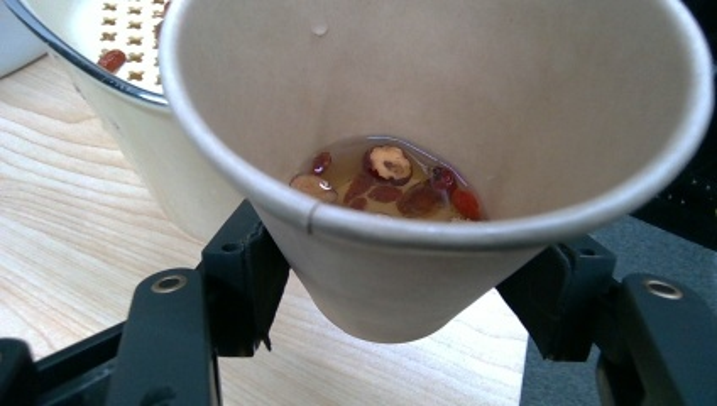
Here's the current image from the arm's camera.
the surface at <415, 29>–the surface at <71, 362> distance ... 96 millimeters
the surface at <415, 29> depth (from camera) ... 89 millimeters
distance from camera to the surface at <71, 362> ... 61 millimeters
closer to camera (the surface at <591, 119> vs the surface at <17, 271>) ... the surface at <591, 119>
the surface at <426, 386> distance to camera ... 196 millimeters
distance camera to the surface at <547, 164> ... 77 millimeters
